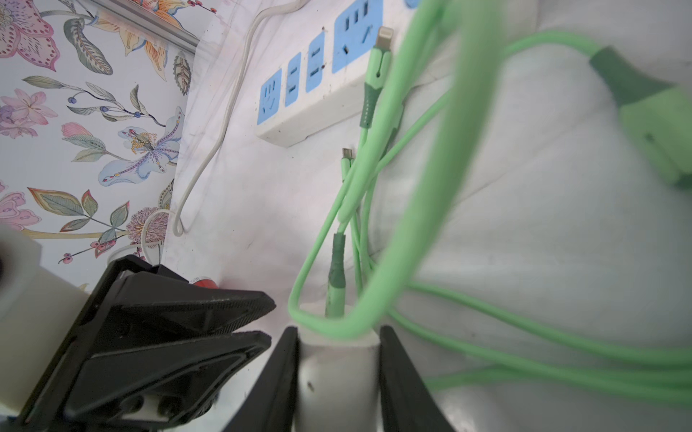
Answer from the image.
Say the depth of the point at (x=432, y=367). 10.1 cm
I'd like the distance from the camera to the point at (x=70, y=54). 49.0 cm
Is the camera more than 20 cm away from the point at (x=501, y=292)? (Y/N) N
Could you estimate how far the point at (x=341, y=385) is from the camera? 7.1 cm
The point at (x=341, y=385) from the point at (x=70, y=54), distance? 76.6 cm
